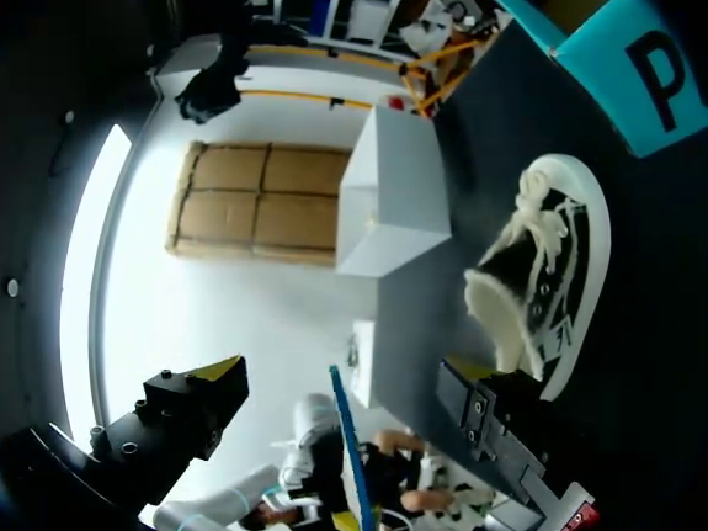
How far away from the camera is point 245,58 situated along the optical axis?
59.24 inches

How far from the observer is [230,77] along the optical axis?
107.5 centimetres

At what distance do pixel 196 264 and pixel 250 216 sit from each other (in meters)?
0.473

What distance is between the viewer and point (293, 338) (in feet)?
4.855

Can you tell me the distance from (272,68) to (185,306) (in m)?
1.875

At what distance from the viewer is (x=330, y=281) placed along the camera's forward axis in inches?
62.68

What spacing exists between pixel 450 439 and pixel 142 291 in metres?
1.843

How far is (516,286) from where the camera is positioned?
0.557ft

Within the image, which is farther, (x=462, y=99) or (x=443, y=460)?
(x=443, y=460)

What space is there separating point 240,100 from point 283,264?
101.6cm

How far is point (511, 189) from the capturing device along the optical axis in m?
0.296

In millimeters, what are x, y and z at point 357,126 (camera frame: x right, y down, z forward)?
(36, -1093, 1851)

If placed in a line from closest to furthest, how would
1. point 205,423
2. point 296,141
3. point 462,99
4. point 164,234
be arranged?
1. point 205,423
2. point 462,99
3. point 164,234
4. point 296,141

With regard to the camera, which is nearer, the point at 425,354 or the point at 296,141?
the point at 425,354

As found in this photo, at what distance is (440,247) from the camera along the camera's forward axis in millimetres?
477

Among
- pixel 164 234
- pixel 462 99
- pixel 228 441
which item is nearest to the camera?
pixel 462 99

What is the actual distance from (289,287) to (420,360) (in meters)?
1.161

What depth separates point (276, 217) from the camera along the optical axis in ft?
4.877

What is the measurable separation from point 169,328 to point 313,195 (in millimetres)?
1252

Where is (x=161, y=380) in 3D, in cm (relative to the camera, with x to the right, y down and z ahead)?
(-6.7, 4.0, 6.6)

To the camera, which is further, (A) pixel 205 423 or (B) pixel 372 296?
(B) pixel 372 296

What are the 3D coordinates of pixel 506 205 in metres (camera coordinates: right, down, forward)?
(0.208, -0.083, 0.306)

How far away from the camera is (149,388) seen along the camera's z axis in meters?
0.060
